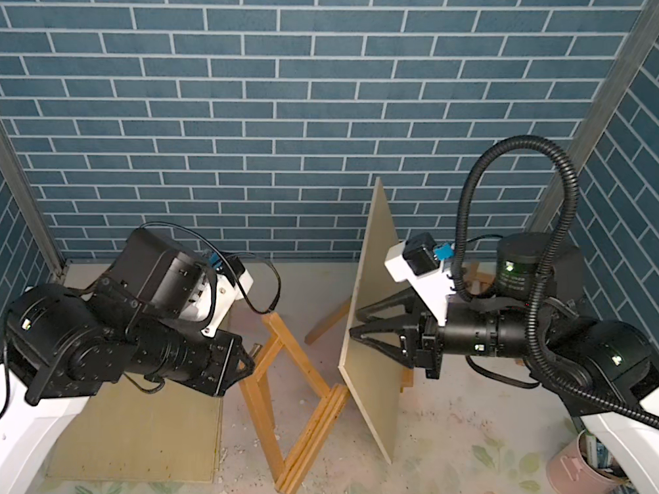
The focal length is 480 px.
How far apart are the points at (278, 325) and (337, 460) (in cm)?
41.2
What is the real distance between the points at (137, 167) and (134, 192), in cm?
6.9
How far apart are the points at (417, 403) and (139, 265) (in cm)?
75.4
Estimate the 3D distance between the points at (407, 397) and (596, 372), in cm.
59.2
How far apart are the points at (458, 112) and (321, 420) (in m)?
0.673
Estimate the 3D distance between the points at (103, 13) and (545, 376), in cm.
86.3
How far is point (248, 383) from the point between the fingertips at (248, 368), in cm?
1.9
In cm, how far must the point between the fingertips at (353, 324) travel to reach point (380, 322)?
5.0
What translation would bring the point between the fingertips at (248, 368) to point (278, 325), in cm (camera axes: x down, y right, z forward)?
-5.1, 3.7, 3.4
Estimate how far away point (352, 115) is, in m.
0.965
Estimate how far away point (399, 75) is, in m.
0.905
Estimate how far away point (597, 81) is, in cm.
92.1
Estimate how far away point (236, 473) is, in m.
0.889
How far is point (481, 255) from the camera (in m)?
1.263
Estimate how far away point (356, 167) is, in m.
1.055
